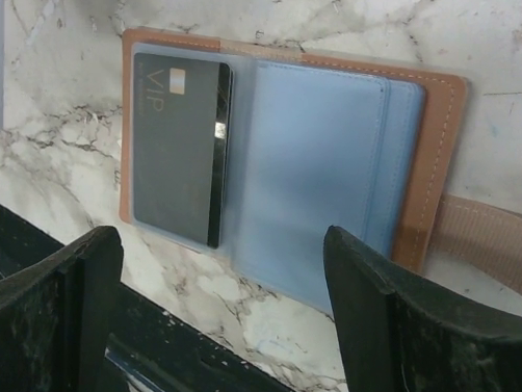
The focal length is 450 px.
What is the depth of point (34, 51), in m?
0.279
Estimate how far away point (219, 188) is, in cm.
20.3
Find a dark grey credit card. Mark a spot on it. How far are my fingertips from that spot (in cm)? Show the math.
Where the fingertips would meet: at (220, 237), depth ~ 14.9 cm
Dark grey credit card: at (180, 85), depth ~ 20.1 cm
Ahead = object depth - fingertip depth = 20.1 - 14.9 = 5.2 cm
Right of the fingertips ~ -2.0 cm
Down from the fingertips ~ -6.1 cm
Straight-line distance = sqrt(ahead**2 + right**2 + down**2) = sqrt(5.2**2 + (-2.0)**2 + (-6.1)**2) = 8.3 cm
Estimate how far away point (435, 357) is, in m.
0.065
